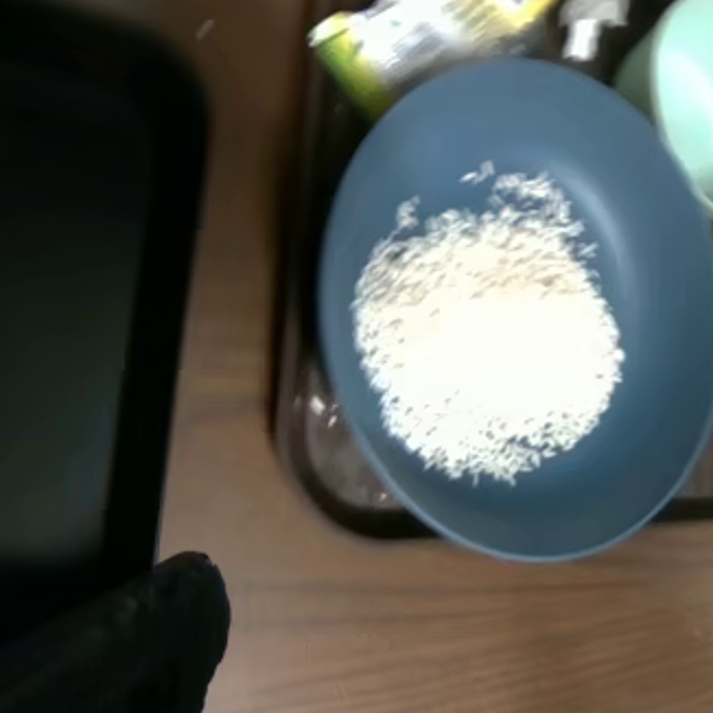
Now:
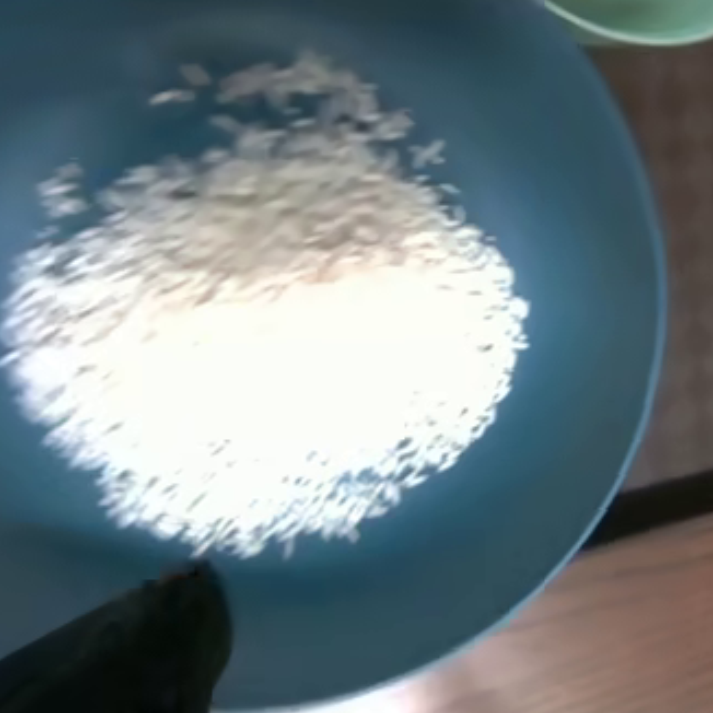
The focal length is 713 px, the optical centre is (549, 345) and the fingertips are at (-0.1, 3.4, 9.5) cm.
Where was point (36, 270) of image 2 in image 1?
[382, 252]
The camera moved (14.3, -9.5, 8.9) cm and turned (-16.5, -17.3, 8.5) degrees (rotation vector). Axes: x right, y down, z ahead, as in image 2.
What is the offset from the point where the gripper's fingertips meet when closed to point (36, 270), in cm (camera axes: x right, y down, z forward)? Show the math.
Match in image 1: (382, 252)
Lens distortion: small
Without the rotation = (382, 252) rotated by (16.5, 17.3, -8.5) degrees = (568, 46)
Disparity in x = 568 − 36 = 532 px
Pixels from centre = 568 − 549 = 19 px
Depth = (focal length × move right − pixels from centre × move ahead) / disparity = (713 × 14.3 − 19 × 8.9) / 532 = (10195.9 − 169.1) / 532 = 10026.8 / 532 = 18.8 cm
Right of the camera ≈ -13.7 cm
Down from the camera ≈ -2.0 cm
Offset = (right, down, depth) − fingertips = (-13.7, -2.0, 18.8) − (-0.1, 3.4, 9.5) = (-13.6, -5.4, 9.3) cm
Between the fingers? no
